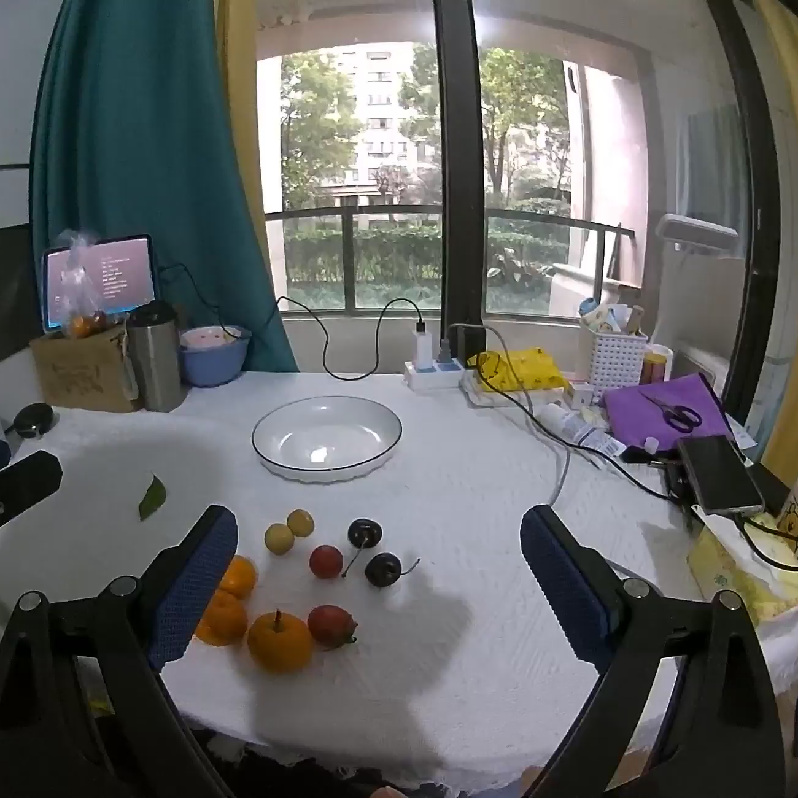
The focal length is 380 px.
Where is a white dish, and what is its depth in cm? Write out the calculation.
Location: (319, 439)
Edge pixels: (252, 439), (399, 439)
Size in pixels = 399 − 252 = 147 px
Physical size ≈ 17.6 cm
Distance = focal length × physical size ÷ size in pixels = 380 × 17.6 ÷ 147 = 45.5 cm
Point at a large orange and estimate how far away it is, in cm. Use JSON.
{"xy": [223, 624], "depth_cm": 21.3}
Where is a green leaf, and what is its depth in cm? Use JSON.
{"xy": [155, 494], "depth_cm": 36.2}
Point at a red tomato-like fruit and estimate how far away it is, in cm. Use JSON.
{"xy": [326, 561], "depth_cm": 27.8}
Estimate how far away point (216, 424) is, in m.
0.52
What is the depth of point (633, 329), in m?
0.50
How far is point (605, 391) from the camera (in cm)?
48.2
